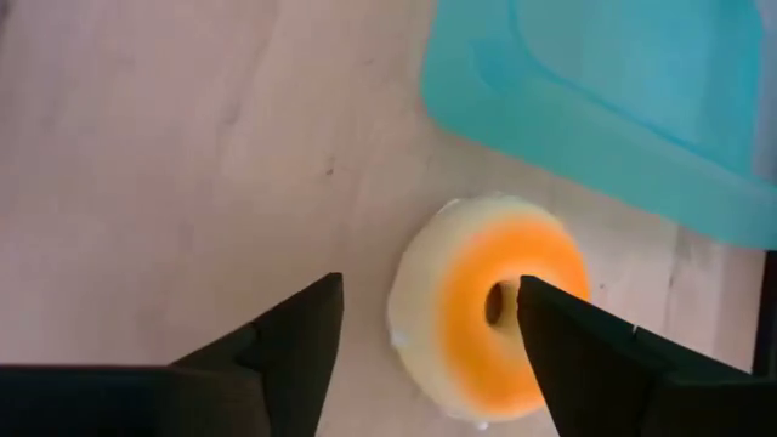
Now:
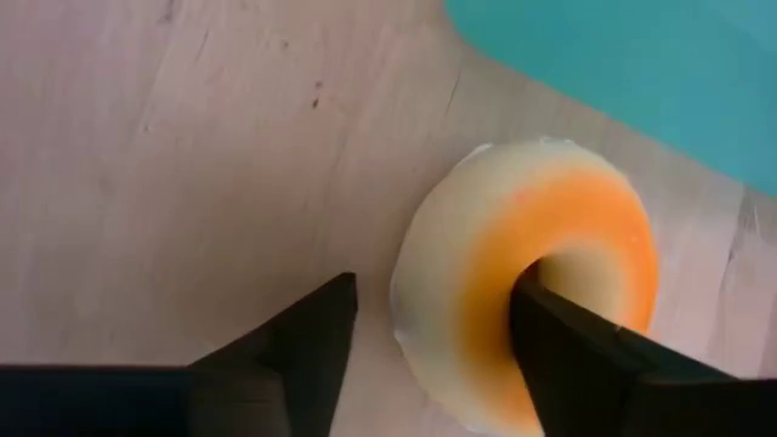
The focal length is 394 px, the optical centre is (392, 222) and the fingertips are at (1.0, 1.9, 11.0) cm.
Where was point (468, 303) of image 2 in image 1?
[445, 316]
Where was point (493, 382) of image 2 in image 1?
[469, 374]
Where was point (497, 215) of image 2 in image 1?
[460, 250]
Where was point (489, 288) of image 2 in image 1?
[459, 305]
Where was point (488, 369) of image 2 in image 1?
[464, 363]
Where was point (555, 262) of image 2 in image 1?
[507, 285]
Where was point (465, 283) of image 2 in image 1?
[438, 299]
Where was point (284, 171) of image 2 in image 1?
[307, 219]
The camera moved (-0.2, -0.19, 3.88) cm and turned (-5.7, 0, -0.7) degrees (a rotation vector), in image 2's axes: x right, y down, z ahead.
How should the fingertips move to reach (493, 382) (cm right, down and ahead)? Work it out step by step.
Same point in image 1: (469, 374)
Lens distortion: small
With the camera's turn undone = (469, 374) rotated by (5.7, 0, 0.7) degrees = (465, 331)
Parallax in y = 331 - 382 = -51 px
Pixels from centre = 331 - 222 = 109 px
Depth = (focal length * move down - pixels from centre * move ahead) / parallax = (394 * (-0.19) - 109 * 3.88) / (-51) = (-74.86 - 422.92) / (-51) = -497.78 / (-51) = 9.8 cm
Right of the camera = (x - centre x) * depth / focal length = (493 - 392) * 9.8 / 394 = 2.5 cm
Down from the camera = (y - centre y) * depth / focal length = (382 - 222) * 9.8 / 394 = 4.0 cm
Offset = (right, down, depth) - fingertips = (2.5, 4.0, 9.8) - (1.0, 1.9, 11.0) = (1.5, 2.1, -1.2) cm
Between the fingers? maybe
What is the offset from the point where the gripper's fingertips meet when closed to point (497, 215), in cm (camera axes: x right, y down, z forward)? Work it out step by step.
Same point in image 1: (460, 250)
Lens distortion: small
With the camera's turn undone = (460, 250) rotated by (5.7, 0, 0.7) degrees = (460, 212)
Parallax in x = 460 - 497 = -37 px
Pixels from centre = 460 - 392 = 68 px
Depth = (focal length * move right - pixels from centre * move ahead) / parallax = (394 * (-0.2) - 68 * 3.88) / (-37) = (-78.8 - 263.84) / (-37) = -342.64 / (-37) = 9.3 cm
Right of the camera = (x - centre x) * depth / focal length = (497 - 392) * 9.3 / 394 = 2.5 cm
Down from the camera = (y - centre y) * depth / focal length = (215 - 222) * 9.3 / 394 = -0.2 cm
Offset = (right, down, depth) - fingertips = (2.5, -0.2, 9.3) - (1.0, 1.9, 11.0) = (1.5, -2.1, -1.7) cm
Between the fingers? no
